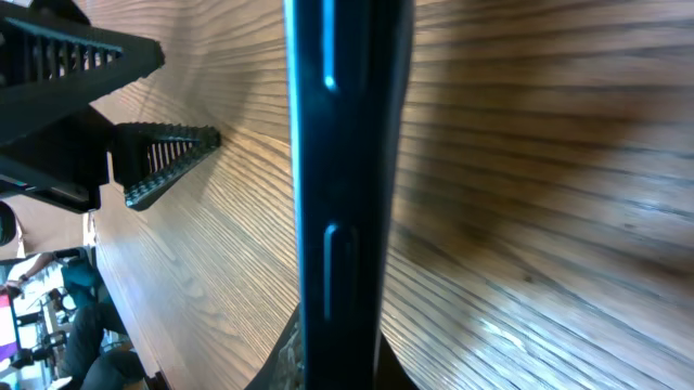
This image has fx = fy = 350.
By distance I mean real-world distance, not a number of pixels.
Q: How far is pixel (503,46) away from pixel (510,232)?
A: Pixel (503,46) and pixel (510,232) sit about 2.4 inches from each other.
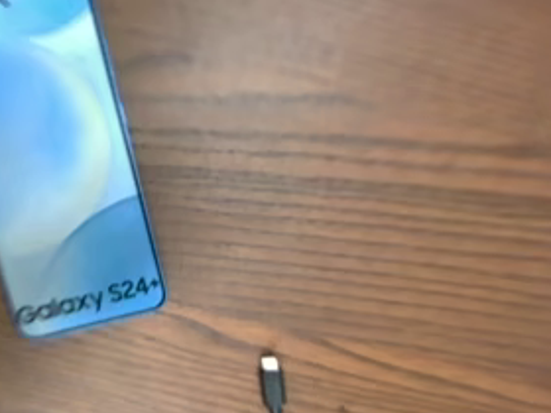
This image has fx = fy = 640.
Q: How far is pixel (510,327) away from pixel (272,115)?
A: Pixel (510,327) and pixel (272,115) sit about 6.8 inches from each other.
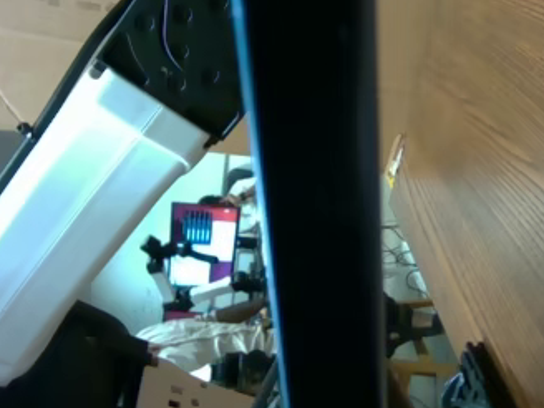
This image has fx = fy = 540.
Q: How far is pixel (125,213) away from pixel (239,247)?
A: Pixel (125,213) and pixel (239,247) sit about 105.2 inches from each other.
